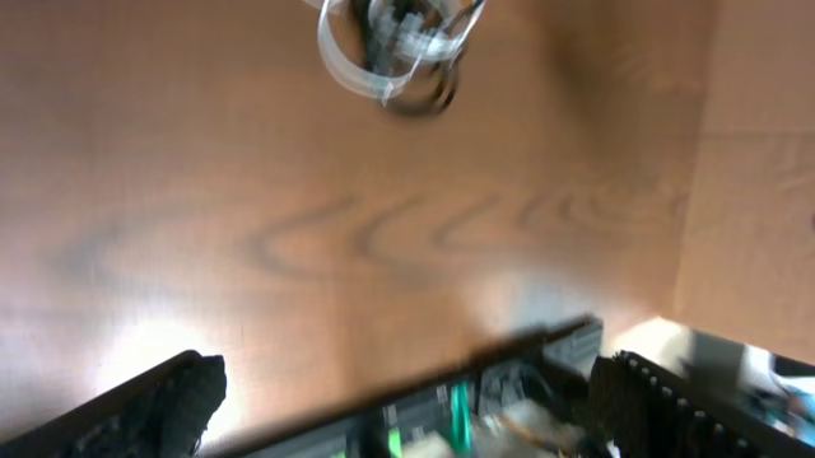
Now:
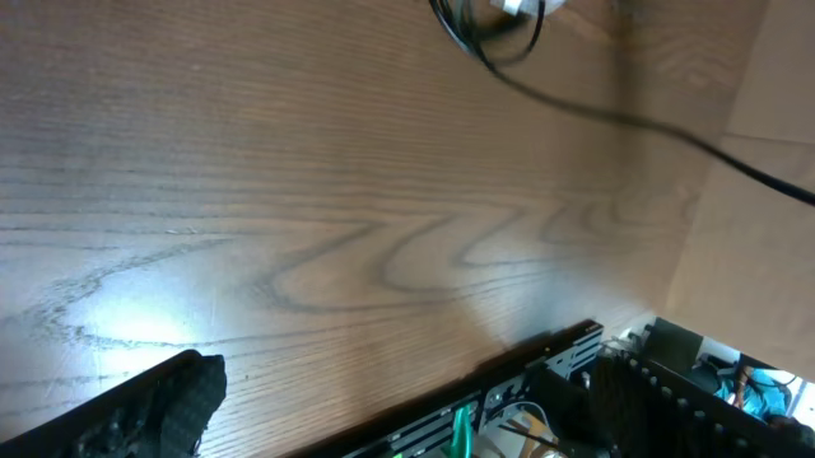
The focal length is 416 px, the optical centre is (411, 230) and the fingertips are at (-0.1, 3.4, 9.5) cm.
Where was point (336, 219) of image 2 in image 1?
[317, 191]
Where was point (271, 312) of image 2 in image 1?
[262, 273]
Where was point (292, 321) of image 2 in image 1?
[281, 284]
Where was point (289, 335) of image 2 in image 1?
[280, 298]
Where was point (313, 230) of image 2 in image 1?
[296, 200]
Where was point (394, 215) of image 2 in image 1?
[371, 191]
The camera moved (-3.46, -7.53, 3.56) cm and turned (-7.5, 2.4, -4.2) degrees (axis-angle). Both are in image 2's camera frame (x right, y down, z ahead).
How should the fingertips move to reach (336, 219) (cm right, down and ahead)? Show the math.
Match in image 1: (317, 191)
Lens distortion: small
Without the rotation = (317, 191) rotated by (7.5, -2.4, 4.2) degrees = (301, 127)
Disparity in y = 127 - 219 = -92 px
Pixels from centre = 127 - 230 = -103 px
Depth = (focal length * move down - pixels from centre * move ahead) / disparity = (416 * (-7.53) - (-103) * 3.56) / (-92) = (-3132.48 - (-366.68)) / (-92) = -2765.8 / (-92) = 30.1 cm
Right of the camera = (x - centre x) * depth / focal length = (336 - 411) * 30.1 / 416 = -5.4 cm
Down from the camera = (y - centre y) * depth / focal length = (219 - 230) * 30.1 / 416 = -0.8 cm
From the fingertips = (right, down, depth) - fingertips = (-5.4, -0.8, 30.1) - (-0.1, 3.4, 9.5) = (-5.3, -4.2, 20.6) cm
Would the fingertips close on that exact spot? no
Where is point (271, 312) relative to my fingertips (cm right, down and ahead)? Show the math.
Match in image 1: (262, 273)
Lens distortion: small
Without the rotation = (262, 273) rotated by (7.5, -2.4, 4.2) degrees = (242, 207)
Disparity in y = 207 - 312 = -105 px
Pixels from centre = 207 - 230 = -23 px
Depth = (focal length * move down - pixels from centre * move ahead) / disparity = (416 * (-7.53) - (-23) * 3.56) / (-105) = (-3132.48 - (-81.88)) / (-105) = -3050.6 / (-105) = 29.1 cm
Right of the camera = (x - centre x) * depth / focal length = (271 - 411) * 29.1 / 416 = -9.8 cm
Down from the camera = (y - centre y) * depth / focal length = (312 - 230) * 29.1 / 416 = 5.7 cm
From the fingertips = (right, down, depth) - fingertips = (-9.8, 5.7, 29.1) - (-0.1, 3.4, 9.5) = (-9.7, 2.3, 19.6) cm
Would the fingertips close on that exact spot? no
